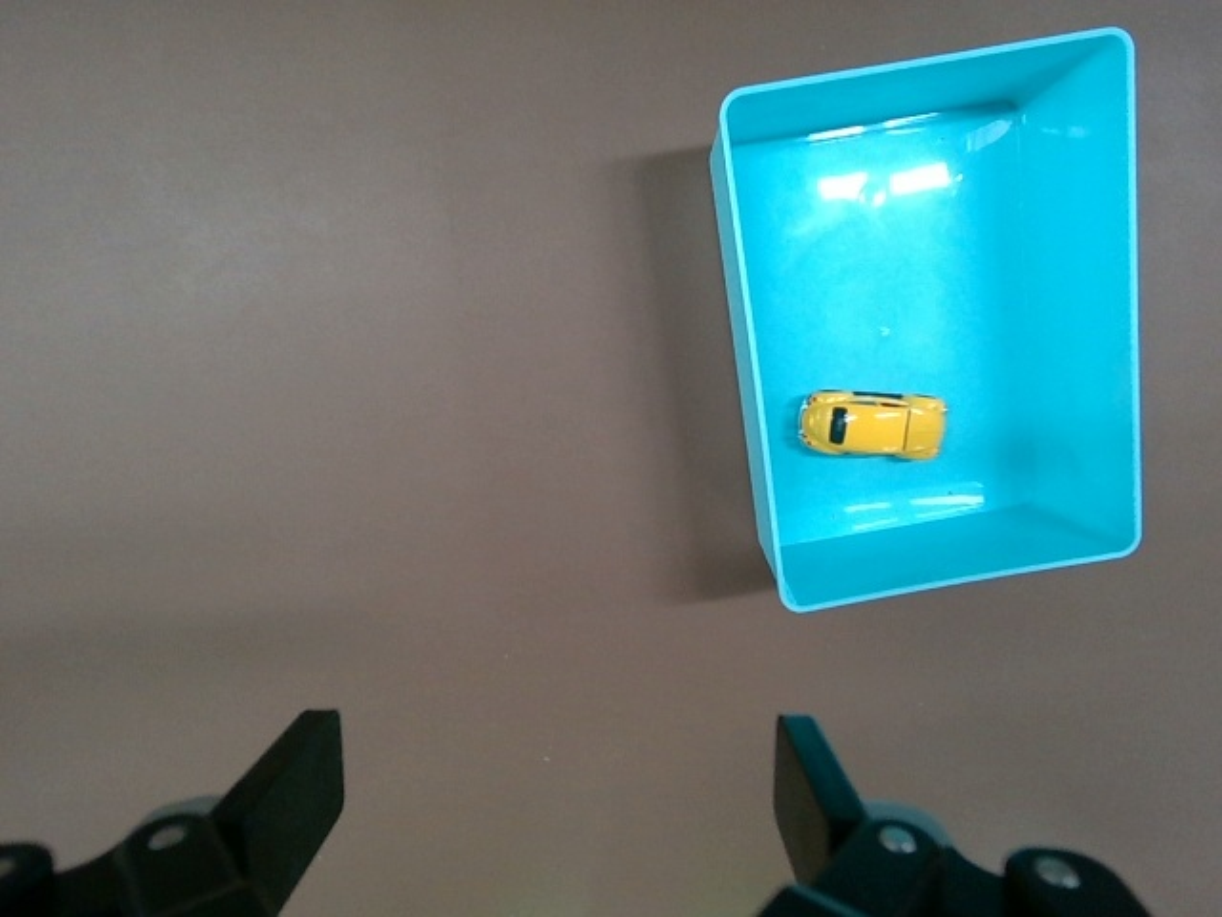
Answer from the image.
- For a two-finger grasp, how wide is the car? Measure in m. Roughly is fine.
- roughly 0.04 meters
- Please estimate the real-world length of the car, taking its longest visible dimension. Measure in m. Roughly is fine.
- It's about 0.11 meters long.
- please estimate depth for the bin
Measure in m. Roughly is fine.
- Its depth is about 0.46 meters.
